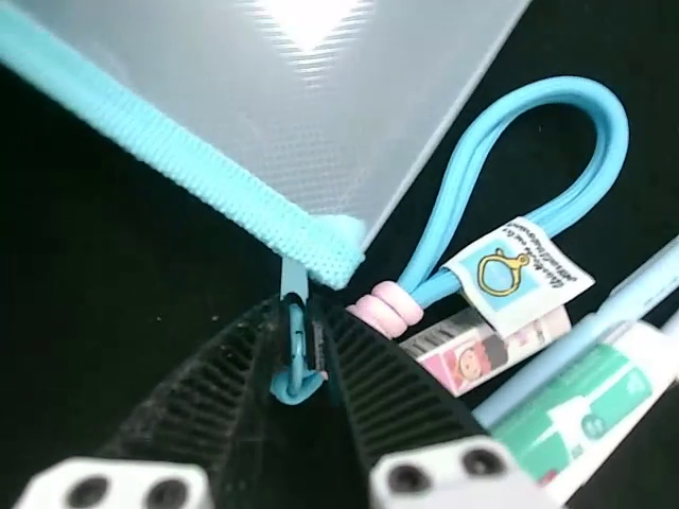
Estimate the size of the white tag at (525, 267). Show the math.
Physical size ≈ 2.9 cm
Edge pixels: (473, 305), (555, 247)
Size in the image = √((555 − 473)² + (305 − 247)²) = 100 px
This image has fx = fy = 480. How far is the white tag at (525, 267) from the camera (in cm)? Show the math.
Distance from the camera = focal length × physical size ÷ size in the image = 480 × 2.9 ÷ 100 = 13.9 cm
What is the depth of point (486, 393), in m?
0.154
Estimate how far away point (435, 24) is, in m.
0.146
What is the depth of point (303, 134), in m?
0.138
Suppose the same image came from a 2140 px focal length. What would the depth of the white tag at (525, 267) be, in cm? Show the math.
Distance from the camera = focal length × physical size ÷ size in the image = 2140 × 2.9 ÷ 100 = 62.1 cm
